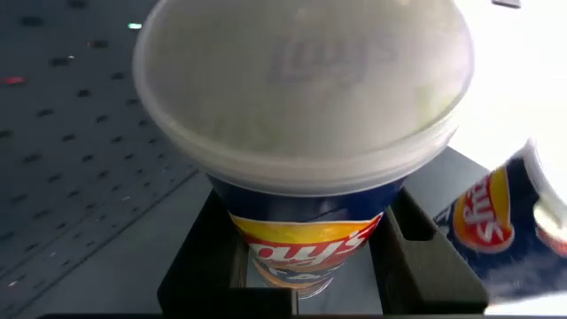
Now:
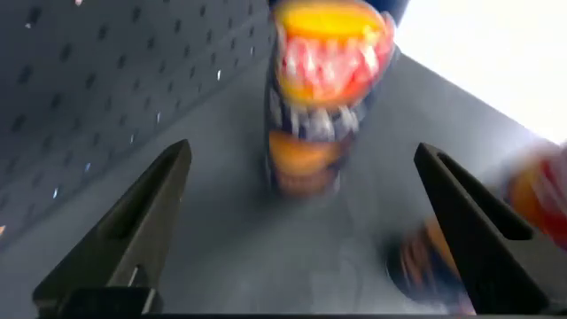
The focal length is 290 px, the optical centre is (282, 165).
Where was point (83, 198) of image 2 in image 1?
[132, 236]
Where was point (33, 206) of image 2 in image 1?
[93, 243]
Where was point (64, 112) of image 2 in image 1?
[130, 166]
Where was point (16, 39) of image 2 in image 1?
[114, 118]
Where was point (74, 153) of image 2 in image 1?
[130, 199]
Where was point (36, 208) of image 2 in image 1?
[95, 245]
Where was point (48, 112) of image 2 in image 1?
[120, 167]
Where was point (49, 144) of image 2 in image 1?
[115, 192]
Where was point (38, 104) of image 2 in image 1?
[115, 161]
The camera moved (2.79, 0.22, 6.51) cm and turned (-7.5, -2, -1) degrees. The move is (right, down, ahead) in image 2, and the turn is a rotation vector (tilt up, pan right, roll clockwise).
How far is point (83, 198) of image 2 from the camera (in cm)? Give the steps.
In image 1: (132, 236)
Lens distortion: small
With the camera's turn undone = (132, 236) rotated by (7.5, 2, 1) degrees = (147, 194)
Parallax in x = 147 − 83 = 64 px
Pixels from centre = 147 − 282 = -135 px
Depth = (focal length × move right − pixels from centre × move ahead) / parallax = (290 × 2.79 − (-135) × 6.51) / 64 = (809.1 − (-878.85)) / 64 = 1687.95 / 64 = 26.4 cm
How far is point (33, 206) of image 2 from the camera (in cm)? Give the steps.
In image 1: (93, 243)
Lens distortion: small
With the camera's turn undone = (93, 243) rotated by (7.5, 2, 1) degrees = (111, 199)
Parallax in x = 111 − 33 = 78 px
Pixels from centre = 111 − 282 = -171 px
Depth = (focal length × move right − pixels from centre × move ahead) / parallax = (290 × 2.79 − (-171) × 6.51) / 78 = (809.1 − (-1113.21)) / 78 = 1922.31 / 78 = 24.6 cm
